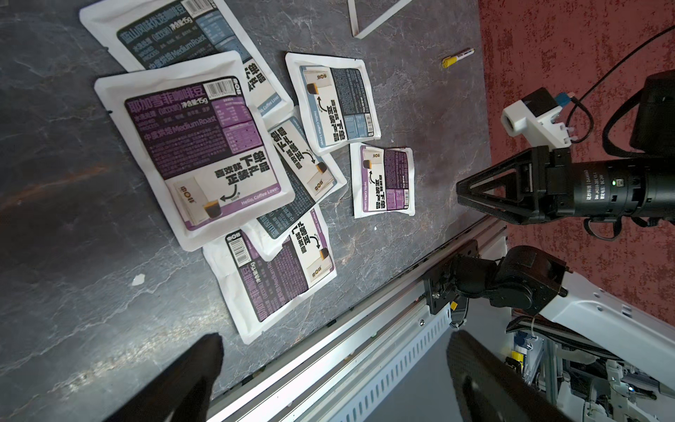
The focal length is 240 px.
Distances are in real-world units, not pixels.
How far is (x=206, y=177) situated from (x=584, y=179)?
0.361 meters

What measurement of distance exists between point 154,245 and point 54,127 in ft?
0.292

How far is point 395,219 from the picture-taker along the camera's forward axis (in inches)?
14.10

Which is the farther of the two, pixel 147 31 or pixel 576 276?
pixel 576 276

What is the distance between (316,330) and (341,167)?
18.1 centimetres

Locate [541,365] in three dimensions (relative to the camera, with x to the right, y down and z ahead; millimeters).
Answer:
(813, 574, 929)

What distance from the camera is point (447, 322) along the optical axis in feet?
1.448

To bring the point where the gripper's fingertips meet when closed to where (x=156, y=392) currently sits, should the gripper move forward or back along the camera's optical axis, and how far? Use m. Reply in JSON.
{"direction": "back", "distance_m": 0.030}

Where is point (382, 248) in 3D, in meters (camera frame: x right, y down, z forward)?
(0.067, 0.053, 0.339)

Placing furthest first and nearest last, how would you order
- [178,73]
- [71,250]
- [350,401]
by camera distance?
[350,401] → [178,73] → [71,250]

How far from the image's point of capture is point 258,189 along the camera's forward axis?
20.5 cm

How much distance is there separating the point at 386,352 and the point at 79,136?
0.380 metres

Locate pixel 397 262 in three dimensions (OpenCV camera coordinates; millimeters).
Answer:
(94, 75, 359)

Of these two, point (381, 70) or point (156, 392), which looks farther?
point (381, 70)

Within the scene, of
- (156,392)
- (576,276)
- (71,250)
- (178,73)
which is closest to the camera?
(156,392)

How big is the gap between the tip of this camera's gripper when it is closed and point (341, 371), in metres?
0.234

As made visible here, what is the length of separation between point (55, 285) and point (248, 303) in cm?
12.1

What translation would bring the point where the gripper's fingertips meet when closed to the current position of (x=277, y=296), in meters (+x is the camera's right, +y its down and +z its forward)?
(-0.054, 0.026, 0.128)

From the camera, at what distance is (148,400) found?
63mm

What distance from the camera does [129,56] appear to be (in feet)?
0.546

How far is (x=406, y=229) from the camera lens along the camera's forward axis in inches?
14.76

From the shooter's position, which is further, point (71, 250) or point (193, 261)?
point (193, 261)

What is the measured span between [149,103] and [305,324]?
9.11 inches

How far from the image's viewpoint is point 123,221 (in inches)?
6.60

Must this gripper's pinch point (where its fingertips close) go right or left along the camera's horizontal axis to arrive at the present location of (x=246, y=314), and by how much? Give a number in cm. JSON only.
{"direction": "left", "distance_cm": 7.8}

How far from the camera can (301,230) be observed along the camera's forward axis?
0.243 metres

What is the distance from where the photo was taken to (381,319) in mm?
335
